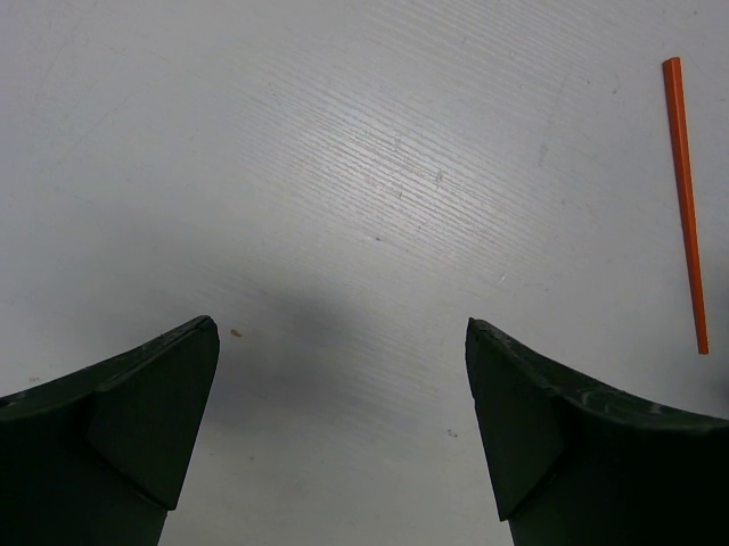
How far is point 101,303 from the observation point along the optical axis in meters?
0.26

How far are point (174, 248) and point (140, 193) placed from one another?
0.118 feet

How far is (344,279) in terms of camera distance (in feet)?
0.87

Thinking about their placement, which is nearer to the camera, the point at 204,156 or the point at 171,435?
the point at 171,435

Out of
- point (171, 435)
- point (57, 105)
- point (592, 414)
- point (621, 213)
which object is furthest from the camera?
point (621, 213)

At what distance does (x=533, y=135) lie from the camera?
0.27 metres

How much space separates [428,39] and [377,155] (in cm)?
7.2

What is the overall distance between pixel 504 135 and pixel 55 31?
25.7 centimetres

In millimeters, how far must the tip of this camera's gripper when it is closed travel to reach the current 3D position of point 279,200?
131

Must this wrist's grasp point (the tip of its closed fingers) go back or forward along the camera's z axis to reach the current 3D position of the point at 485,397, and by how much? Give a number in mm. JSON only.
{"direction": "back", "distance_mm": 24}

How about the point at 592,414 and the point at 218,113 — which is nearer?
the point at 592,414

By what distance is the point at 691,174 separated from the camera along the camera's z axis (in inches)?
10.81

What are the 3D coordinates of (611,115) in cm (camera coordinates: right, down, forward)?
(15.4, -9.8, 26.7)

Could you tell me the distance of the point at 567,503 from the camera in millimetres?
76

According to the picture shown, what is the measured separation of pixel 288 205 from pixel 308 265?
0.04 metres

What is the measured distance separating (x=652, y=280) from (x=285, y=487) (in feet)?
0.87

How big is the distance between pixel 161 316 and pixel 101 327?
0.114 ft

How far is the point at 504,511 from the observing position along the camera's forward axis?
4.31 inches

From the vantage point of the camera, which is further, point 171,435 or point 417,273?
point 417,273

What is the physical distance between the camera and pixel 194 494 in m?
0.27

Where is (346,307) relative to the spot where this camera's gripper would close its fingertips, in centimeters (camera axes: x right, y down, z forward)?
(0.0, 0.1, 11.9)

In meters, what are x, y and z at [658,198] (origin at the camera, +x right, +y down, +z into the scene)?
(0.189, -0.049, 0.276)

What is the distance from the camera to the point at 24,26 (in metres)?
0.24

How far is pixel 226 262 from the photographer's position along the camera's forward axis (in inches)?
10.24

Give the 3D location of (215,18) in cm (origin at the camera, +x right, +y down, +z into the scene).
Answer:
(-7.7, -14.3, 24.5)

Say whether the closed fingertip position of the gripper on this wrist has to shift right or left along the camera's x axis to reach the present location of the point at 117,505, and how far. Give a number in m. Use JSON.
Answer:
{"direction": "left", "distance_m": 0.043}

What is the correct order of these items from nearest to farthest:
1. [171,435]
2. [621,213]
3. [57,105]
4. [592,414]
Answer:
[592,414]
[171,435]
[57,105]
[621,213]
